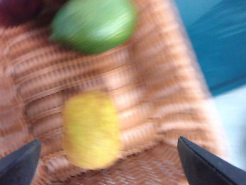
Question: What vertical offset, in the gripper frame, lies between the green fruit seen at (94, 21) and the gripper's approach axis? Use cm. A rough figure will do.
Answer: 7 cm up

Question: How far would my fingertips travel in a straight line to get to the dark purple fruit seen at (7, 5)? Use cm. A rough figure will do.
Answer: approx. 15 cm

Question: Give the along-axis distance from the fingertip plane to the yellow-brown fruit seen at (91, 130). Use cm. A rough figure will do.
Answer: approx. 4 cm

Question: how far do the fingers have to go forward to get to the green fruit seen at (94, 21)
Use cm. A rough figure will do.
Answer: approx. 9 cm

